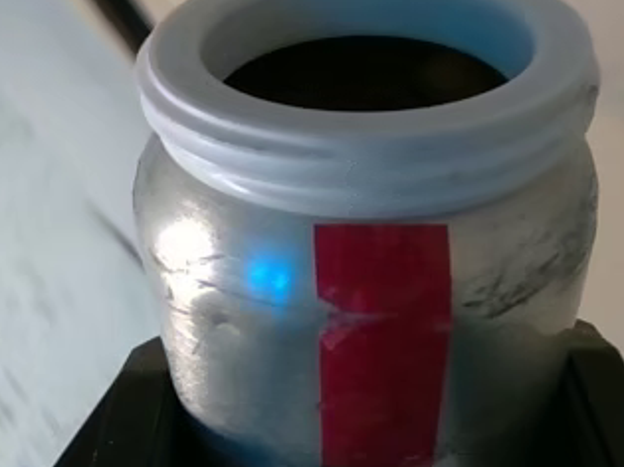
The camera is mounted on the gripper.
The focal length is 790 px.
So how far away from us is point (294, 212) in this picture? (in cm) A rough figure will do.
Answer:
7 centimetres
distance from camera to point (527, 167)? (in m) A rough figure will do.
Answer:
0.07 metres
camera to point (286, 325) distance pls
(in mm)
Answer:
74 millimetres
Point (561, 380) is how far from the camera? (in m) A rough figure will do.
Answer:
0.10 metres
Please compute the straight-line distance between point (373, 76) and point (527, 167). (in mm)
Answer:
34 millimetres
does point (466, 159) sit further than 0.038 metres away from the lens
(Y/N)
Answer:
Y
